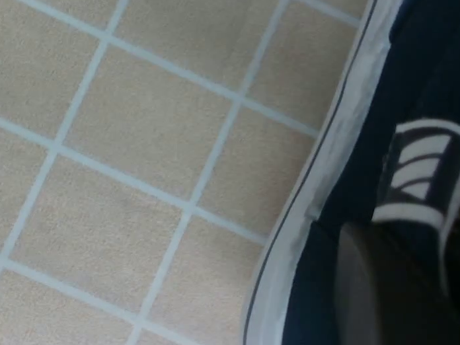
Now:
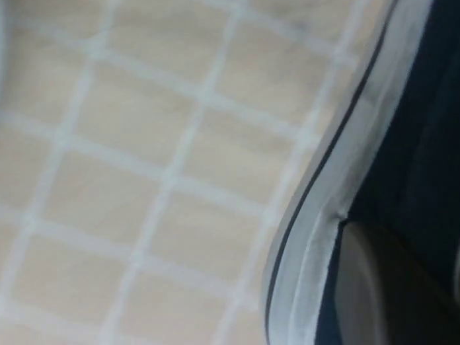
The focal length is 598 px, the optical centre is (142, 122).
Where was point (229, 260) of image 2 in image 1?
out of view
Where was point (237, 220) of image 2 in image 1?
out of view
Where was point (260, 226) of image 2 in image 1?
out of view
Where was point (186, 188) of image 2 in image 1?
out of view
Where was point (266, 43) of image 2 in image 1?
out of view
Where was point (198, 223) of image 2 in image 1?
out of view
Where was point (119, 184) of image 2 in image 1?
out of view
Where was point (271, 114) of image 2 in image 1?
out of view
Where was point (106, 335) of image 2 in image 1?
out of view
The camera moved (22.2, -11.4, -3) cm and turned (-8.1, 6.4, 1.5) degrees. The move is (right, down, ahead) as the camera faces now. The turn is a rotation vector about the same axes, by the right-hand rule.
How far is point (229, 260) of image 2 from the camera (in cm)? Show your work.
Same point in image 1: out of view, so can't triangulate
Depth ≈ 24.6 cm
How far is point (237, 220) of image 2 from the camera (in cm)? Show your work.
Same point in image 1: out of view, so can't triangulate
Depth ≈ 24.4 cm
